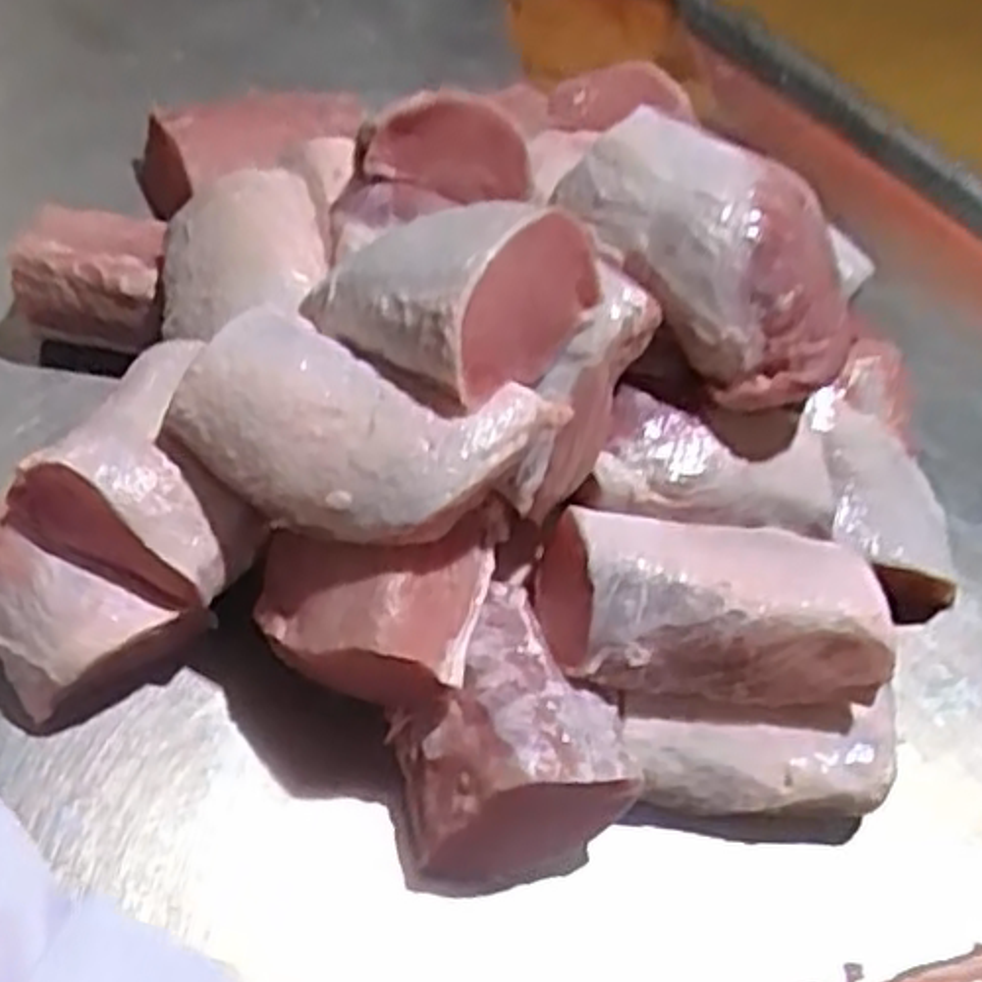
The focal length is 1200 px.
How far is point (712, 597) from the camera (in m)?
0.648
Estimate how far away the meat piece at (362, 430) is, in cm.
67.3
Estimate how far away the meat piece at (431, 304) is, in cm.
69.7
